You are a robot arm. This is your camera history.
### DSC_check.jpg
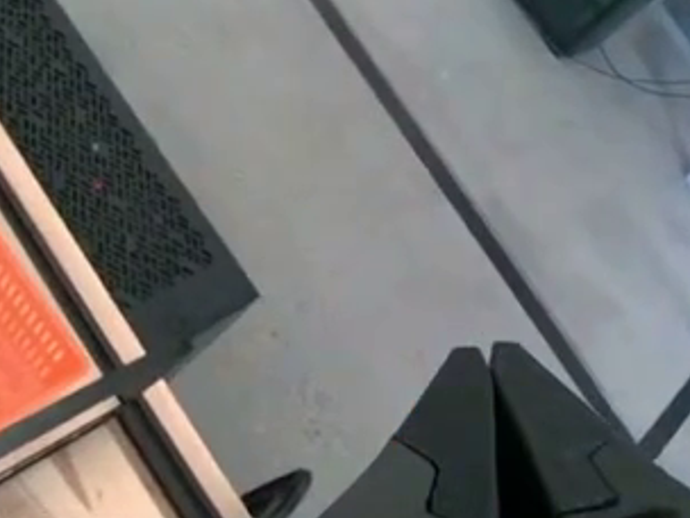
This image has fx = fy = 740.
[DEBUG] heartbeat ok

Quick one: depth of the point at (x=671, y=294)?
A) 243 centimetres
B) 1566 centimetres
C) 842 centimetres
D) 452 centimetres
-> A)
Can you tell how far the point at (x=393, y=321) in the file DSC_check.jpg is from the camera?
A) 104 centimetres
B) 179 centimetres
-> B)
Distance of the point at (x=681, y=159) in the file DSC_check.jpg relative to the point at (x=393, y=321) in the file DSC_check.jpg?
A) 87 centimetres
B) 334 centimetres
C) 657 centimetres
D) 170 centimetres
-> D)
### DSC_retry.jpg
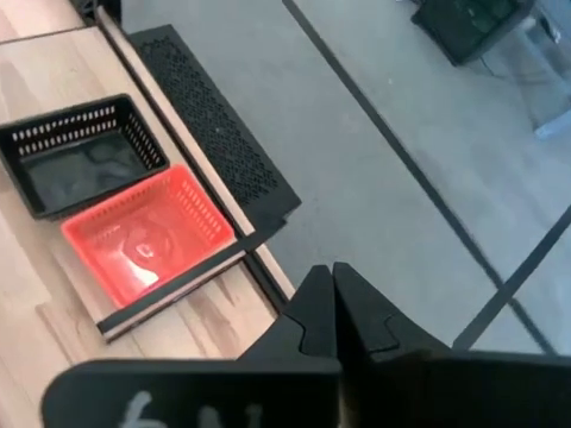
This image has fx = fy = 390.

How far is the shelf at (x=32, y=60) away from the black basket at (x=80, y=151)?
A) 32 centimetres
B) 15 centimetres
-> B)
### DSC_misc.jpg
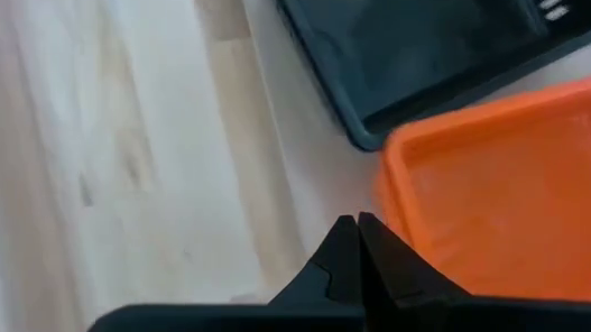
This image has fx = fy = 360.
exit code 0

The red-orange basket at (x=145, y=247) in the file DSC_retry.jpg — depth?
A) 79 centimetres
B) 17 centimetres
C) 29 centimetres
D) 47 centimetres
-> D)
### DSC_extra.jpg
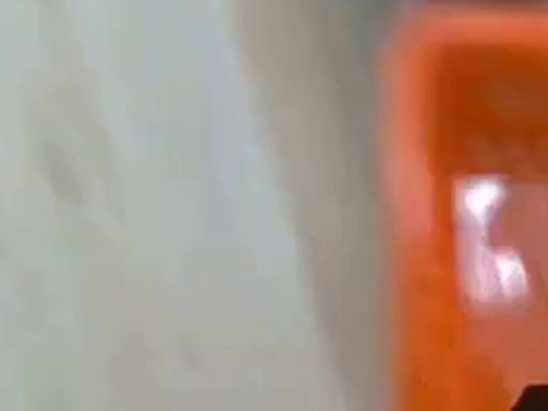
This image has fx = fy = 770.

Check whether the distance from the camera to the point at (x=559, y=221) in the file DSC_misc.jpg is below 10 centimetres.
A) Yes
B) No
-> B)
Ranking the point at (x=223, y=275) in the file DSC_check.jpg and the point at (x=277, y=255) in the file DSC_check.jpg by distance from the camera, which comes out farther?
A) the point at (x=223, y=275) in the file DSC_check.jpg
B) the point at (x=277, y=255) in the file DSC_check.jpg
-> B)
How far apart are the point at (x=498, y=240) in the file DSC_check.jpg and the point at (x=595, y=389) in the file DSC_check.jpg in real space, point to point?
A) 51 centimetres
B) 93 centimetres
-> A)
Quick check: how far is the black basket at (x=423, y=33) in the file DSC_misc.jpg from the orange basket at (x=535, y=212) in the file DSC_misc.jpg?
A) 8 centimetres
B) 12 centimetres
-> B)
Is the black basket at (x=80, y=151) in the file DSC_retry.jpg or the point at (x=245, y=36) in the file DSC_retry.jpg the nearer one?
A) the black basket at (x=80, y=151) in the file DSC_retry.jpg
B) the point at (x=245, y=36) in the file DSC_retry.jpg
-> A)
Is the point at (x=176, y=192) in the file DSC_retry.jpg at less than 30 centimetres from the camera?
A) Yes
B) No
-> B)
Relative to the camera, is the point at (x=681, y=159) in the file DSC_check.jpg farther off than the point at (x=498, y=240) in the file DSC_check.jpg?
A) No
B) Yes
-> B)
